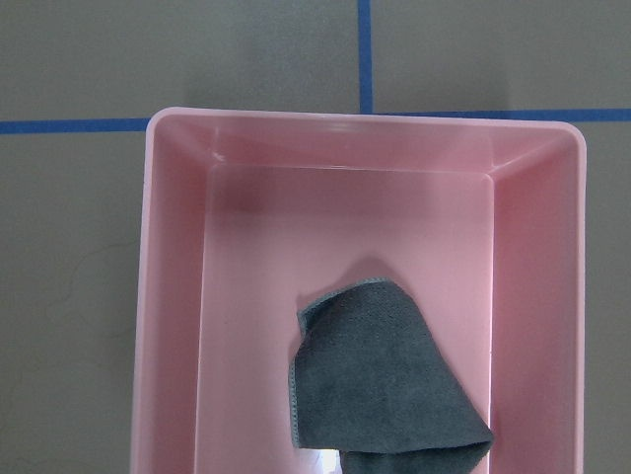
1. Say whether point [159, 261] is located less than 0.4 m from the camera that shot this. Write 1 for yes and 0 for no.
1
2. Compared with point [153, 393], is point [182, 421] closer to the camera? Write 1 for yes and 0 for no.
0
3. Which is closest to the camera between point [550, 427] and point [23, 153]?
point [550, 427]
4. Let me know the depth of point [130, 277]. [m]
0.35 m
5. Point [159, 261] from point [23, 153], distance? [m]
0.18 m
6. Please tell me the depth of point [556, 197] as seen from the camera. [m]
0.28 m
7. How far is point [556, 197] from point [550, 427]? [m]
0.14 m
